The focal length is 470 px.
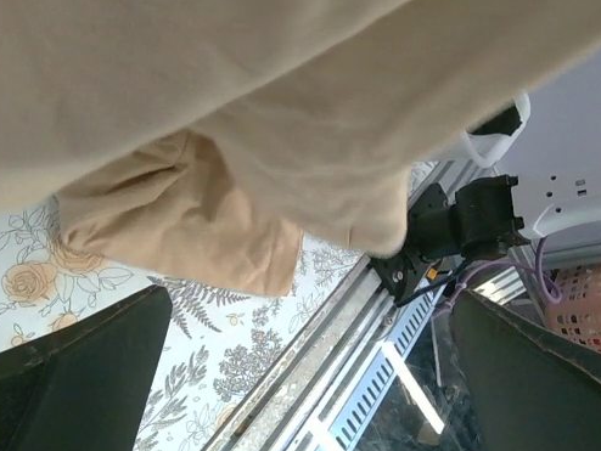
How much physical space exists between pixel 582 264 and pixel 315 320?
619 mm

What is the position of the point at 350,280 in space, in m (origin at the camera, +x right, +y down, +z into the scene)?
(0.057, 0.061, 0.526)

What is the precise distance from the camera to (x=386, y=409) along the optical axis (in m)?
0.515

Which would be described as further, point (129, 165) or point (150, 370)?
point (129, 165)

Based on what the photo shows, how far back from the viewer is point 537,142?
786 mm

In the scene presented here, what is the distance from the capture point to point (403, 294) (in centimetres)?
56.4

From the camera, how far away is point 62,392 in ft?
0.289

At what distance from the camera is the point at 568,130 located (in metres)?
0.749

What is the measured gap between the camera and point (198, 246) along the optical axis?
1.308 ft

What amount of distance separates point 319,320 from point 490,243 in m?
0.209

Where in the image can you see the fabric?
(291, 84)

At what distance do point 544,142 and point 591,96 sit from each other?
10.1 cm

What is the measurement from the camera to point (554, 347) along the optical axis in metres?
0.093

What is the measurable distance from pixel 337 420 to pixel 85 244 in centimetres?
29.0

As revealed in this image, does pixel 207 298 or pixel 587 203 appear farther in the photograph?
pixel 587 203

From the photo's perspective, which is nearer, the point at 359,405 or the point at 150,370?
the point at 150,370

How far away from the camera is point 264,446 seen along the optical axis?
408mm

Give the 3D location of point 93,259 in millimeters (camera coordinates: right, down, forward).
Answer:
(-152, 25, 351)
